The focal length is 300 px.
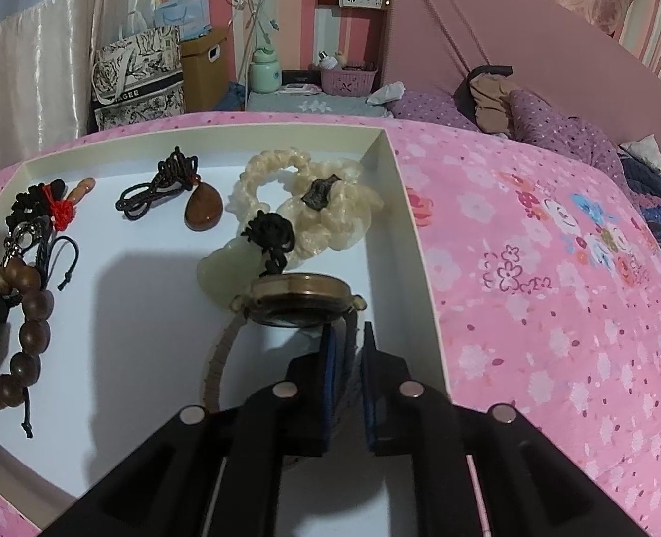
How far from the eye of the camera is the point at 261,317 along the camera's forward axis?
0.111m

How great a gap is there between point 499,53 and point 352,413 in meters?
1.168

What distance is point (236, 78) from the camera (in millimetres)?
941

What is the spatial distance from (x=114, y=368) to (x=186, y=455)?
0.098 m

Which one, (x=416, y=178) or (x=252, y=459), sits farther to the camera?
(x=416, y=178)

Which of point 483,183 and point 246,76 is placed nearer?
point 483,183

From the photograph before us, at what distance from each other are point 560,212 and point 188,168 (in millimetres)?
267

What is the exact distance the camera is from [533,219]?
173 millimetres

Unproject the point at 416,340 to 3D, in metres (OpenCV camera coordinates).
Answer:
(0.034, 0.029, 0.115)

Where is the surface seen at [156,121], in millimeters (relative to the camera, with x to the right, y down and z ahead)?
(-165, -134, 226)

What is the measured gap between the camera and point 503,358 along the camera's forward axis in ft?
0.411

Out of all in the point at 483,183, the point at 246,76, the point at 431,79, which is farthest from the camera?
the point at 246,76

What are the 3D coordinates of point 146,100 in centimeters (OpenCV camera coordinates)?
(-47.1, -41.3, 57.8)

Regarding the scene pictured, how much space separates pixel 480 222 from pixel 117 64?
0.819 meters

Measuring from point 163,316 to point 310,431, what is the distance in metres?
0.105

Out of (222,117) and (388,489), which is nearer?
(388,489)

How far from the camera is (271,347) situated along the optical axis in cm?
13.1

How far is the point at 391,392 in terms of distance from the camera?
0.077 meters

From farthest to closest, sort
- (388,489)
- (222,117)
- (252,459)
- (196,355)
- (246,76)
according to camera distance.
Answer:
1. (246,76)
2. (222,117)
3. (196,355)
4. (388,489)
5. (252,459)

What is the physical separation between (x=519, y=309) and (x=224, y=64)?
1114 mm

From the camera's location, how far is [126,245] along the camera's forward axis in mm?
156

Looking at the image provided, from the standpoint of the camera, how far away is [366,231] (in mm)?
155

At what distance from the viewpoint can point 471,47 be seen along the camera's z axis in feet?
2.415
